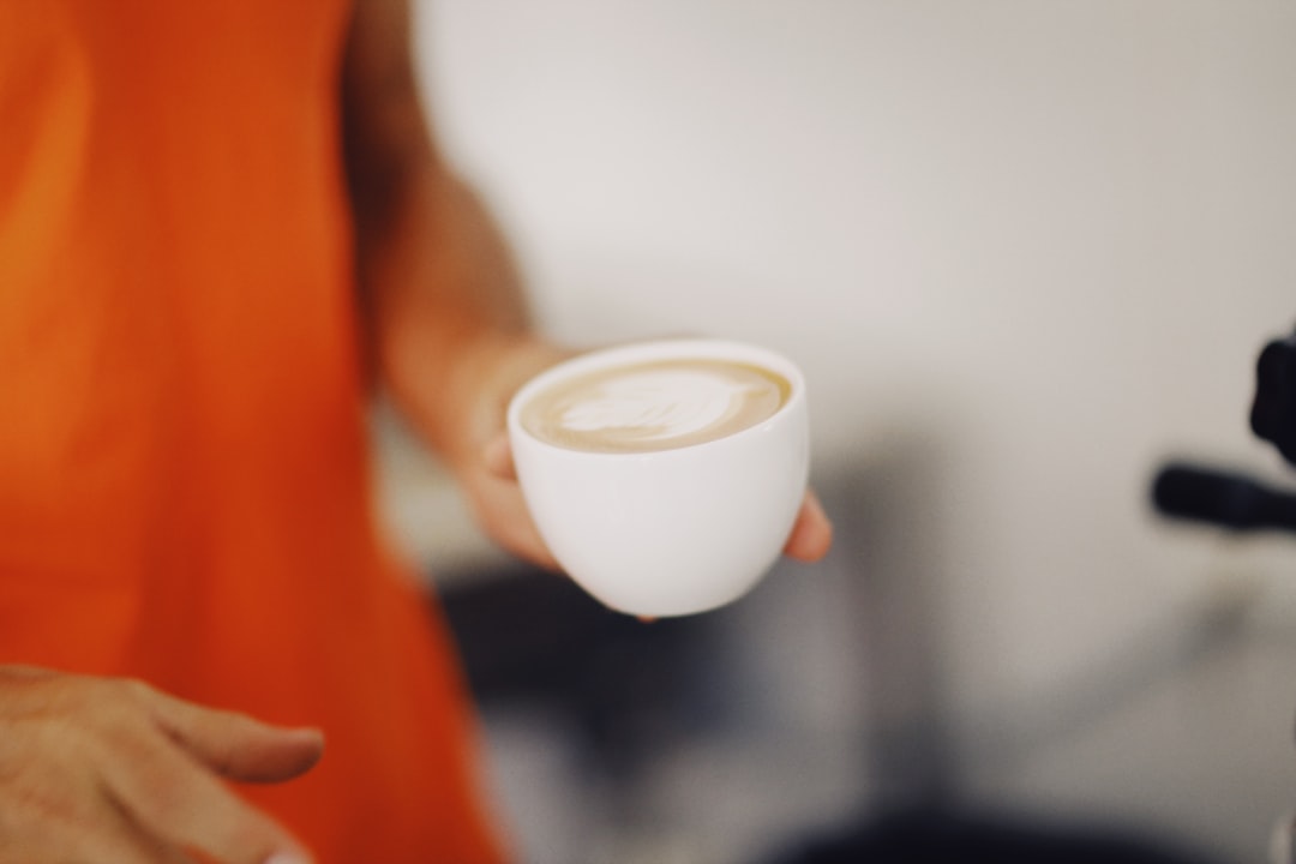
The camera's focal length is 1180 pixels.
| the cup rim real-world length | 94 mm |
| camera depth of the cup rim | 387 mm |
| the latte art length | 80 mm |
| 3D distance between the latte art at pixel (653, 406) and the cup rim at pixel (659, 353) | 39 mm |
